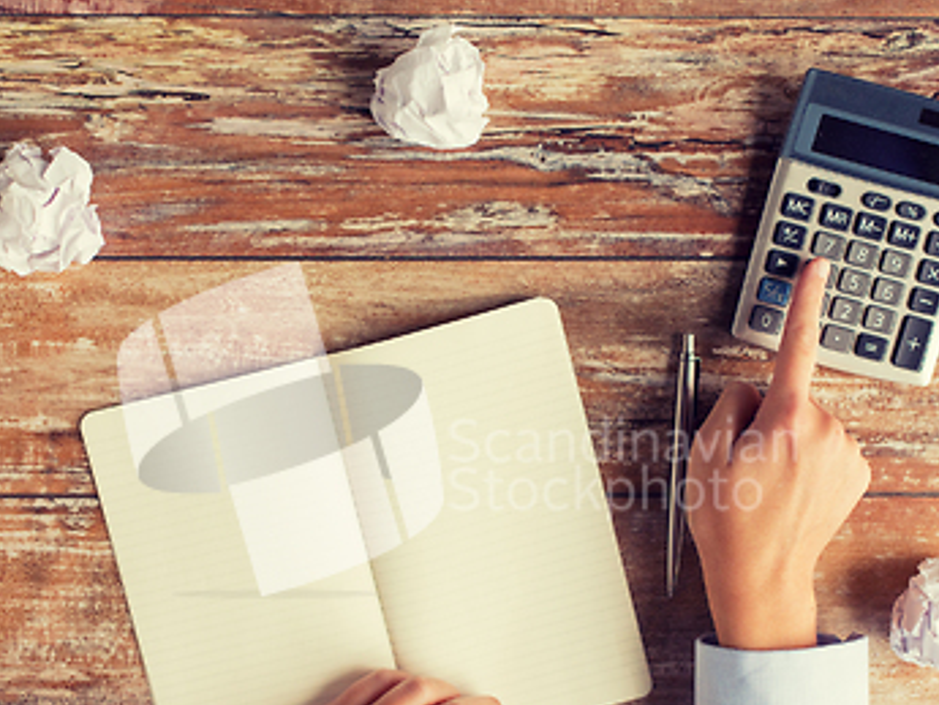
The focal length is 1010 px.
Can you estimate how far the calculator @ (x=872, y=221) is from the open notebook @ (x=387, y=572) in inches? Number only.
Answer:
12.1
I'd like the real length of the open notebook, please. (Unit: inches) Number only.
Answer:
10.2
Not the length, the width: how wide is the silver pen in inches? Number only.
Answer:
0.3
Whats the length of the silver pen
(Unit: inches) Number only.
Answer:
5.4
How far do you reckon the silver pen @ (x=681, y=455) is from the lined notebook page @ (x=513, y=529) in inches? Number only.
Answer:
3.8
